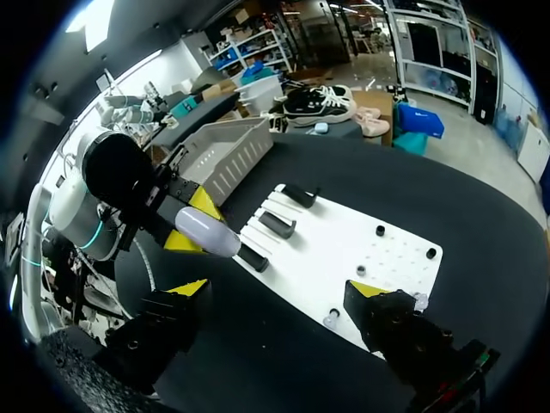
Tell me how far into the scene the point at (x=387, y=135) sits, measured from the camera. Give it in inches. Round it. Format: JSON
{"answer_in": 33}

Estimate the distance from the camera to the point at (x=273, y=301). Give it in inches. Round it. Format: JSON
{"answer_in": 9}

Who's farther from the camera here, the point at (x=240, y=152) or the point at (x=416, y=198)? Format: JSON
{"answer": "point at (x=240, y=152)"}

